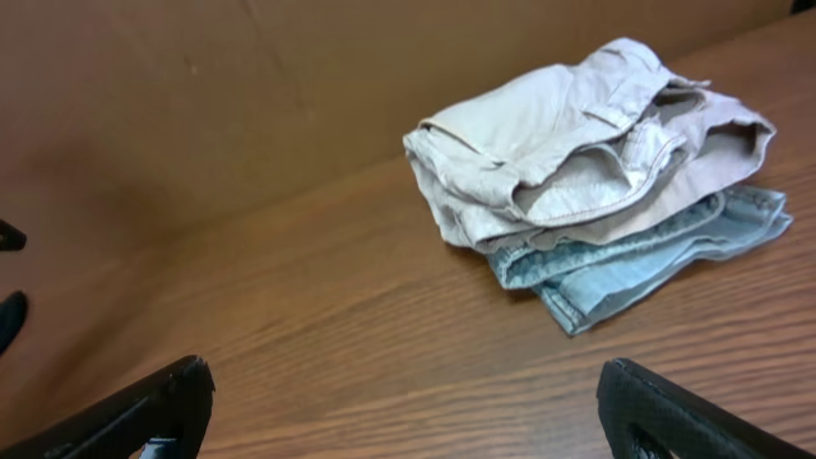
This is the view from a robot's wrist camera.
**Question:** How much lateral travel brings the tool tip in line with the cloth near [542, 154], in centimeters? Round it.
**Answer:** Just about 12 centimeters right.

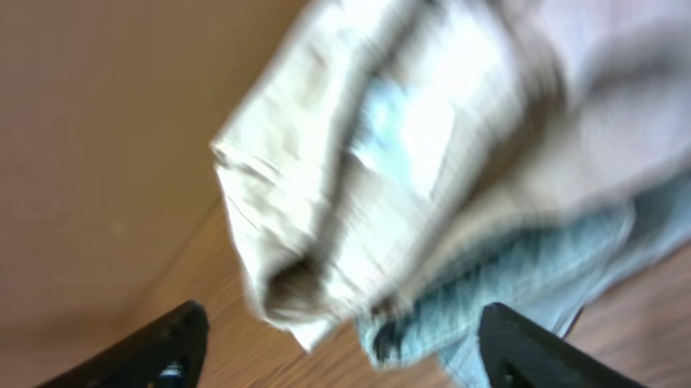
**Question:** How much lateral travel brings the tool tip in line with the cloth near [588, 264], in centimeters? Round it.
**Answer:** Just about 14 centimeters right.

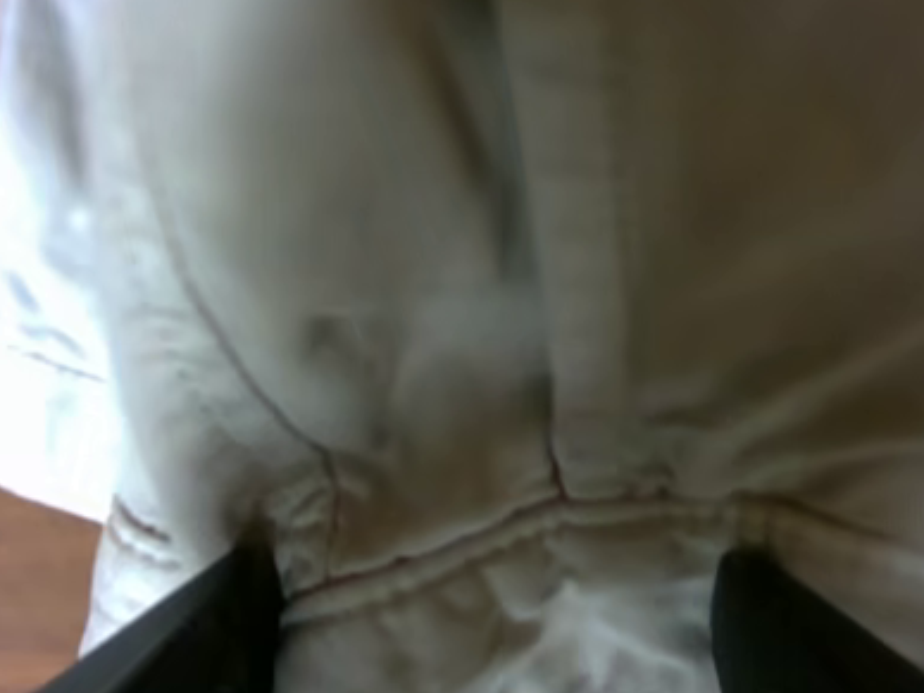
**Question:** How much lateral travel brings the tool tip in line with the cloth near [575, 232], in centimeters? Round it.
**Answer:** Just about 1 centimeter right.

